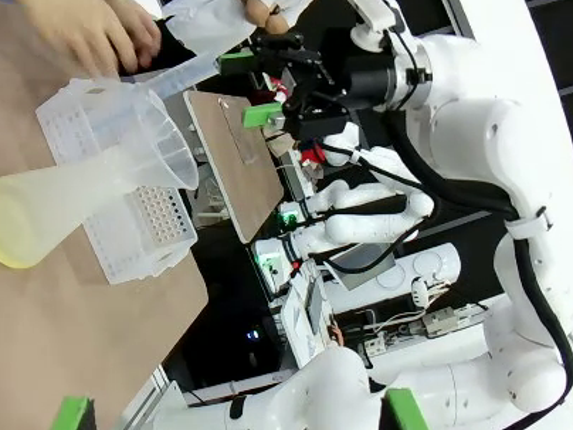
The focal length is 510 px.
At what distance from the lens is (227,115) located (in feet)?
7.19

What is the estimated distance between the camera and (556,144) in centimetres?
404.0

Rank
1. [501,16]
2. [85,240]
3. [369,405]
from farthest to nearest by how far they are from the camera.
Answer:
[501,16]
[369,405]
[85,240]

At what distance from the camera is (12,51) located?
2.038 ft

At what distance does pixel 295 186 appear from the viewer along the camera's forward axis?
3675 millimetres

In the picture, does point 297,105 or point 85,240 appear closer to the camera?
point 297,105

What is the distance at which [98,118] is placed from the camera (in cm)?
68.6

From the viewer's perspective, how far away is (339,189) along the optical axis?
8.491 feet

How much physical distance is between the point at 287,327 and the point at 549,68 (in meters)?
3.53

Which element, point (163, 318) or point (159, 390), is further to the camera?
point (159, 390)

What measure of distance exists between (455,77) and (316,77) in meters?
0.17

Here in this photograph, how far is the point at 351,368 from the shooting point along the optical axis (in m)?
0.80

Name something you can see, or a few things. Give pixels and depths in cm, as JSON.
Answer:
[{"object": "flask", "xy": [74, 190], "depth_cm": 46.0}]

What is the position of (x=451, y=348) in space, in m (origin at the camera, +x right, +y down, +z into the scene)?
(1.465, 1.137, 4.249)

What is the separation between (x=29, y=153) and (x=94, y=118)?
11.8cm

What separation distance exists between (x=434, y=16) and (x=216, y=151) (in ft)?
10.72

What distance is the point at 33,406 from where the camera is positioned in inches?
17.46

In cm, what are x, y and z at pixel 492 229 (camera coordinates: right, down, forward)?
(195.9, 10.4, 461.9)
